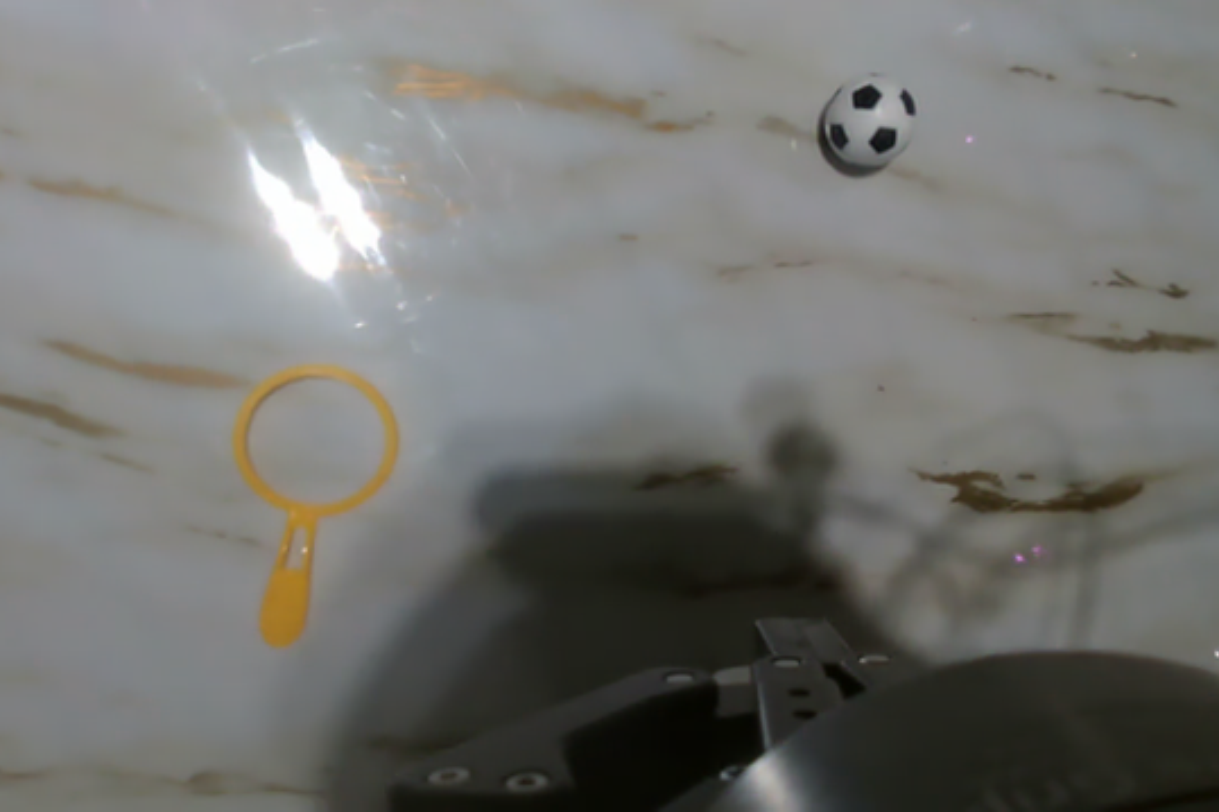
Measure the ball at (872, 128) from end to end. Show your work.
Real span ~ 3.5 cm
Endpoints: (836, 92), (899, 155)
Span in pixels = sqrt((899 - 836)**2 + (155 - 92)**2) = 89 px
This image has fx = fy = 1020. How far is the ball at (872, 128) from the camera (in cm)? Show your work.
Distance from the camera = focal length * real span / span in pixels = 1020 * 3.5 / 89 = 40.1 cm
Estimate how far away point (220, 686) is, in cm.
39.9
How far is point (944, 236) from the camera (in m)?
0.44
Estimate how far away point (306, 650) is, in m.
0.40
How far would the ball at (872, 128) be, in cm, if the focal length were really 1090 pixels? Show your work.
Distance from the camera = focal length * real span / span in pixels = 1090 * 3.5 / 89 = 42.9 cm
